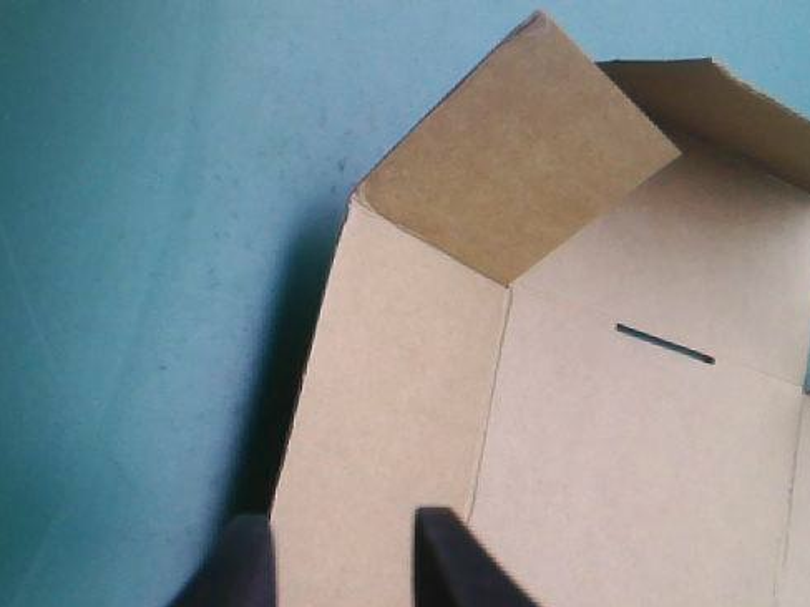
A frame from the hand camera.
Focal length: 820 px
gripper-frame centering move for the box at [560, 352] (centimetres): 9 to the right, 4 down
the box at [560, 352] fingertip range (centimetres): 22
